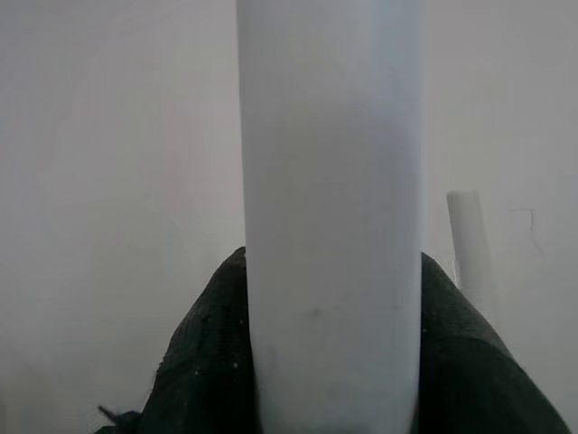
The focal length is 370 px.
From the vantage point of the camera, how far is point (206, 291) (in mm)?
68

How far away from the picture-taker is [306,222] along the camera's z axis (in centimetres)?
5.8

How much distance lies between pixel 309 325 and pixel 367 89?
3.8 centimetres

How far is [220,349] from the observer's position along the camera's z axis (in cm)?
5.7

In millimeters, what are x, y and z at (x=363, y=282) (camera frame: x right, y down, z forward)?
(11, 10, 58)

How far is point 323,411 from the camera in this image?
58mm

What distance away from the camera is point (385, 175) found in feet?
0.193

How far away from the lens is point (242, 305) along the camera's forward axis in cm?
6.3

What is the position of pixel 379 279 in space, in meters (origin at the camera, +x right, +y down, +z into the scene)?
(0.014, 0.009, 0.058)

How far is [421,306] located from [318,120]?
0.117ft

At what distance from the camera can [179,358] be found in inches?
2.26

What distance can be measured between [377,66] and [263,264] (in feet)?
0.120

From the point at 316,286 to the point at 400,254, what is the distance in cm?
1.5

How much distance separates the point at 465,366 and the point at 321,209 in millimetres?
31

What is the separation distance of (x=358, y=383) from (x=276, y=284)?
20 millimetres

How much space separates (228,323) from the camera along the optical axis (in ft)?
0.197

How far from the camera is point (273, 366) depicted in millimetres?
61

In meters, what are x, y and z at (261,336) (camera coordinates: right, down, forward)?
(-0.005, 0.019, 0.062)
